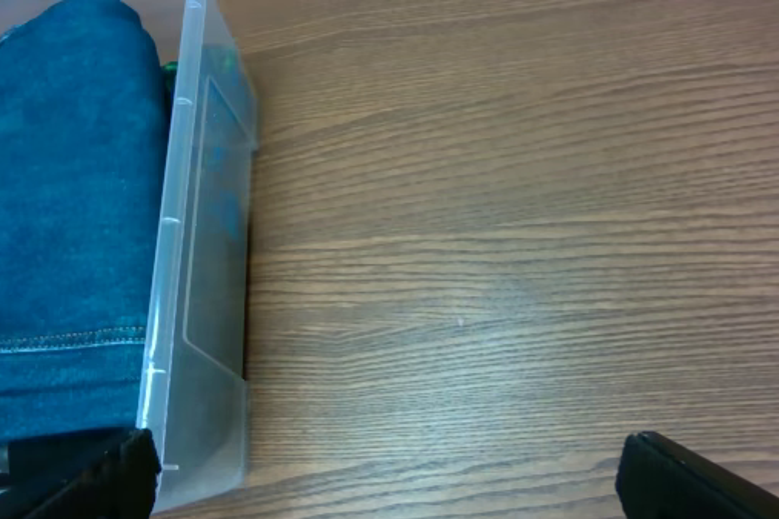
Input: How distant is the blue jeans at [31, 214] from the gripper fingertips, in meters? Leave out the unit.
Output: 0.306
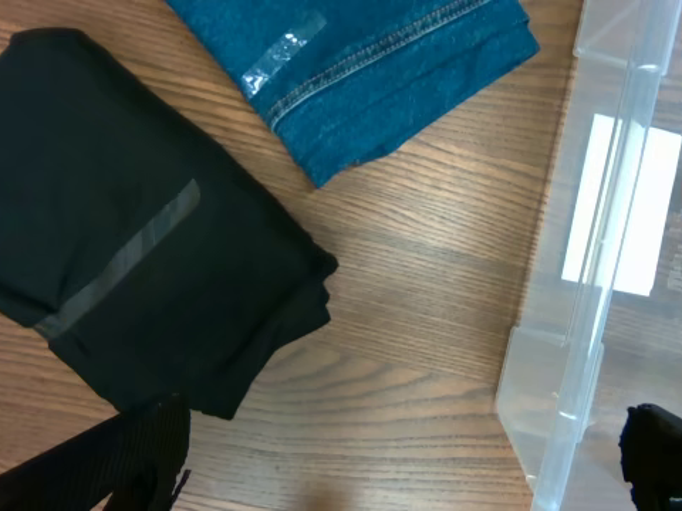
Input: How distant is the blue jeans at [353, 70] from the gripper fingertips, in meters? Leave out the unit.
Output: 0.238
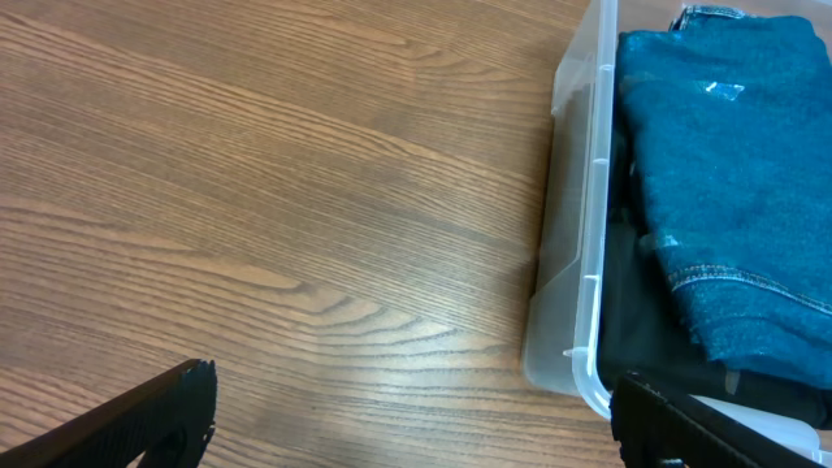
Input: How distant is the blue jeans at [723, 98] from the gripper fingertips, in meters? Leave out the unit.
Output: 0.383
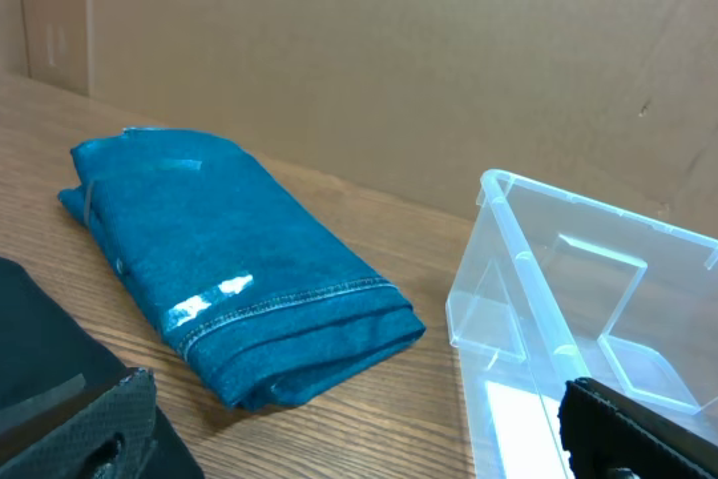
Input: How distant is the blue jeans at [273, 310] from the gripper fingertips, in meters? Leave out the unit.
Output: 0.202
